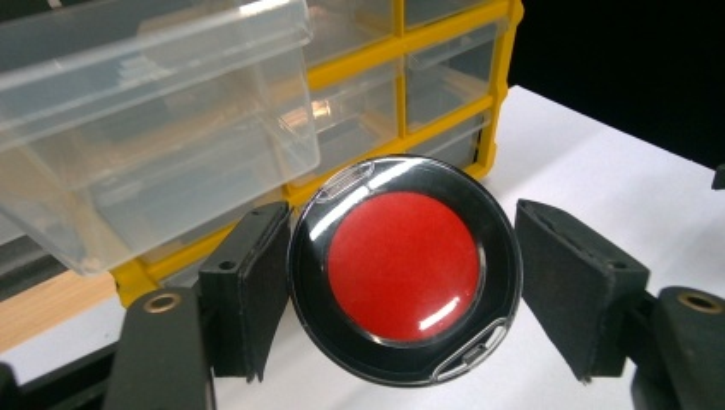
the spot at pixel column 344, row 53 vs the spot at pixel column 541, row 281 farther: The spot at pixel column 344, row 53
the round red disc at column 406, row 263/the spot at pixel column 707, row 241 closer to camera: The round red disc at column 406, row 263
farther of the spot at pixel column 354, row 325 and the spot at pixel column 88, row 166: The spot at pixel column 88, row 166
